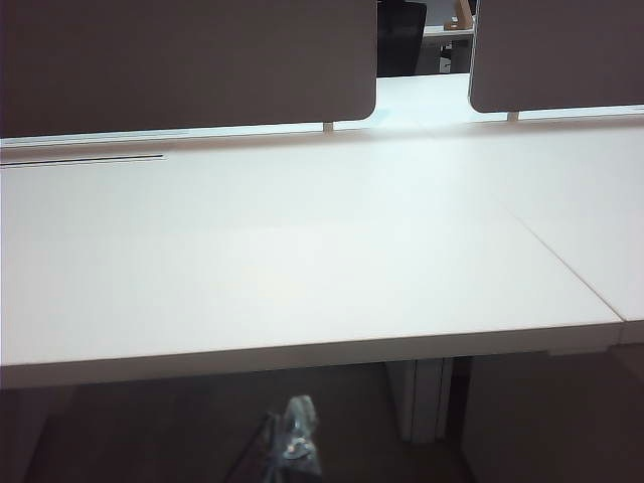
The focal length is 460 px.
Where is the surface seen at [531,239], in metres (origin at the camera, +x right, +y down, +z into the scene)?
(0.224, 0.000, 0.505)

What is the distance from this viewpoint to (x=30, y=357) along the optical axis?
36.1cm

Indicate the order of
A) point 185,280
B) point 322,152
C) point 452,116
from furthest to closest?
point 452,116
point 322,152
point 185,280

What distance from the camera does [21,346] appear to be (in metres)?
0.374

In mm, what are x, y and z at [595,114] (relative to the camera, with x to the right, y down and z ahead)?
(600, -282, 1031)

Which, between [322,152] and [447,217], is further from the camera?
[322,152]

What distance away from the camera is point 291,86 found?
933 millimetres

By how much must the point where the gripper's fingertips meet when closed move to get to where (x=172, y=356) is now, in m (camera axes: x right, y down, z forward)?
(-0.112, 0.054, 0.263)

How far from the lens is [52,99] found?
2.994 feet

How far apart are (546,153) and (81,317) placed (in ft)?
2.396

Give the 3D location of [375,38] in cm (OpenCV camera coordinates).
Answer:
(9.4, -39.3, 89.8)

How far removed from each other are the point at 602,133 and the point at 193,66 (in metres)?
0.804

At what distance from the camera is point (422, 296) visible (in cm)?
41.5

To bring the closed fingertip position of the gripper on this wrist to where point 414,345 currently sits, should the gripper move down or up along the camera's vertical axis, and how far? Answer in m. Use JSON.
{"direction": "down", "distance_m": 0.048}

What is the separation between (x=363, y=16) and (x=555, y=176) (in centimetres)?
46.9

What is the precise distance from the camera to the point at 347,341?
14.35 inches

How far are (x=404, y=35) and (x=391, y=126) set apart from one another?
3.355ft

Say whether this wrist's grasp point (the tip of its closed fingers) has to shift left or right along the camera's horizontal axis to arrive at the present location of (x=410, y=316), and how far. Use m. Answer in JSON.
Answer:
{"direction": "right", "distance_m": 0.079}

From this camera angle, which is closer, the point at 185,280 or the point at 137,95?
the point at 185,280

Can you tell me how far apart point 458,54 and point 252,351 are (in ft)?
14.711

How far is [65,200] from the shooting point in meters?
0.672

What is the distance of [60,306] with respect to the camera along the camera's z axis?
16.73 inches

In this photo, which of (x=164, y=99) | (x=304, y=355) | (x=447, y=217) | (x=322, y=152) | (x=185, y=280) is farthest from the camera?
(x=164, y=99)

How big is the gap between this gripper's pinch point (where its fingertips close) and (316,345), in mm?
272

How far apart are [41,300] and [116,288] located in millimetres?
66

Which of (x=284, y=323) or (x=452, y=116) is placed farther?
(x=452, y=116)

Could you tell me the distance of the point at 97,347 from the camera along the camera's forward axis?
369mm
